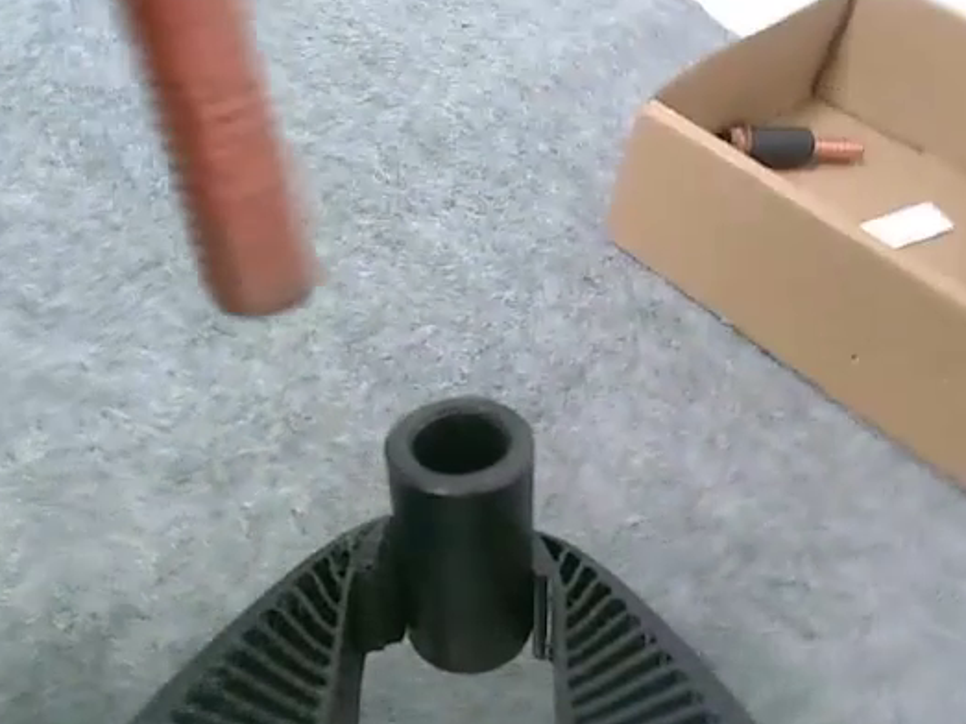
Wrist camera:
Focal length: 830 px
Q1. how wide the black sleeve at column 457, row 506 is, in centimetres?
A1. 1.9 cm

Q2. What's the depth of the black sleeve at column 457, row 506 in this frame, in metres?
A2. 0.109 m

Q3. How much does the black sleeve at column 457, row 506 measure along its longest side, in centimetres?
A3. 4.4 cm

